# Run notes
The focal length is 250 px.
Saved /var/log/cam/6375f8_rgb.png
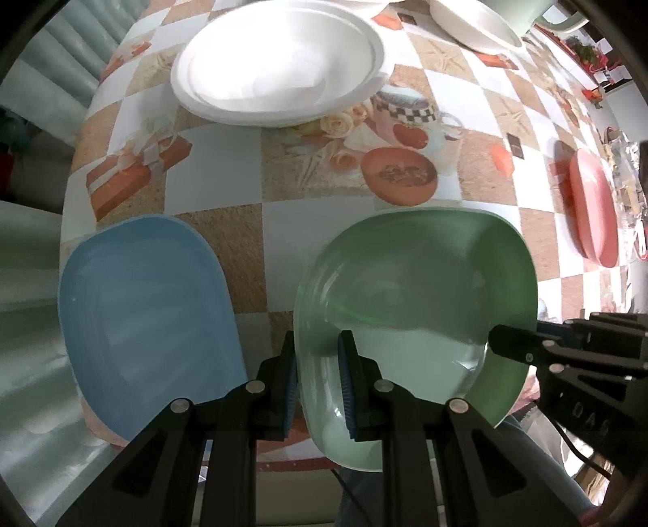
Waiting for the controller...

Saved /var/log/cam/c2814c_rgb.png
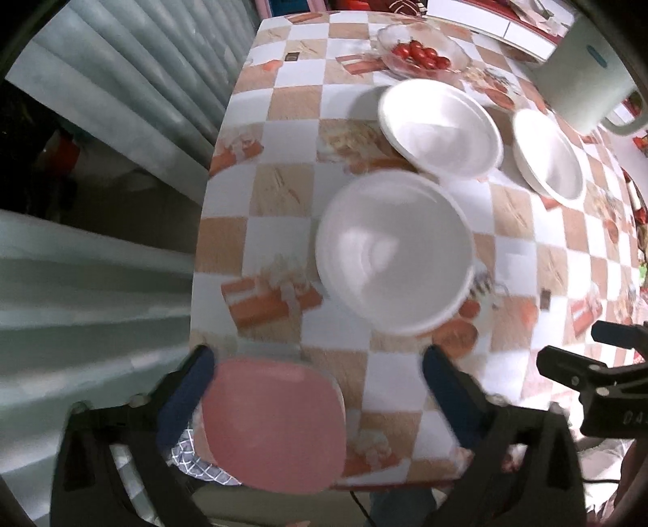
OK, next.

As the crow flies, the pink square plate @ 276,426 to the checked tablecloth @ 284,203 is 20.9 cm.
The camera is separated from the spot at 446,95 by 18.8 cm.
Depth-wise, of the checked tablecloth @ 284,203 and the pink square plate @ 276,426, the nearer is the pink square plate.
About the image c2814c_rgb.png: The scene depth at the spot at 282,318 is 22.8 cm.
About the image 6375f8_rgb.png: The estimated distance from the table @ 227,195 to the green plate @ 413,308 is 12.1 cm.
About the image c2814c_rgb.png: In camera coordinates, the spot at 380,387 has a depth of 21.2 cm.
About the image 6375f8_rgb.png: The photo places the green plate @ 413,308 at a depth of 12.8 cm.
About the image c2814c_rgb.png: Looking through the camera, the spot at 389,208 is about 21.4 cm away.
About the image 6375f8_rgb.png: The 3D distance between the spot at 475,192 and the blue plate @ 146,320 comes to 23.5 cm.
